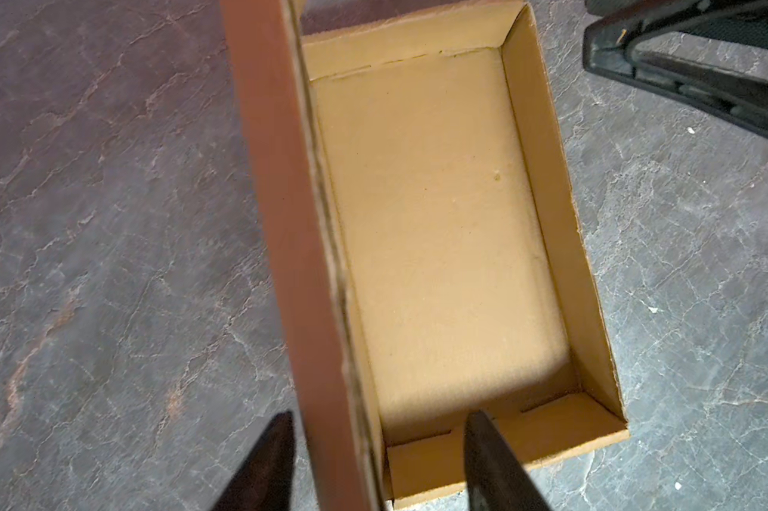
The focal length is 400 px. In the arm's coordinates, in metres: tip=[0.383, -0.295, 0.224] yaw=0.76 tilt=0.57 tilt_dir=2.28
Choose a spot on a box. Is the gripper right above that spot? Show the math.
Box: at (437, 295)
Going straight down, the gripper lands at: (375, 437)
Offset right in the picture ~ 0.054 m
Offset up in the picture ~ 0.008 m
Picture right, in the arm's axes = (cos(yaw), sin(yaw)) = (cos(0.76), sin(0.76)) = (0.725, 0.689)
Picture up, in the arm's axes = (-sin(yaw), cos(yaw)) = (-0.689, 0.725)
Move = offset right * picture right + offset up * picture up = 0.054 * (0.725, 0.689) + 0.008 * (-0.689, 0.725) = (0.034, 0.043) m
Target = tip + move = (0.383, -0.295) + (0.034, 0.043) = (0.417, -0.252) m
Length of the move = sqrt(0.034**2 + 0.043**2) = 0.055 m
Lined up (within 0.02 m)? 0.055 >= 0.02, so no
